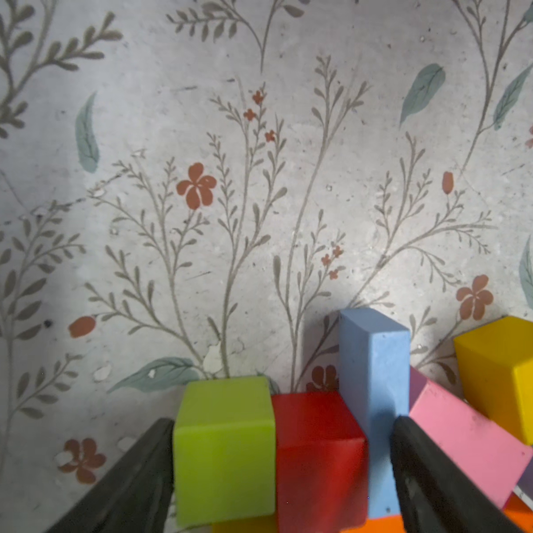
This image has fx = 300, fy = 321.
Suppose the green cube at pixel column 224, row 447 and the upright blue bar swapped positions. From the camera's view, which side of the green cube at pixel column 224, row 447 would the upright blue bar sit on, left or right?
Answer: left
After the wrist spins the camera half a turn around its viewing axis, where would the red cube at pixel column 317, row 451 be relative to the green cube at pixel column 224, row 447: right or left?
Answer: left
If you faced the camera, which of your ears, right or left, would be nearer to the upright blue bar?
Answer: left
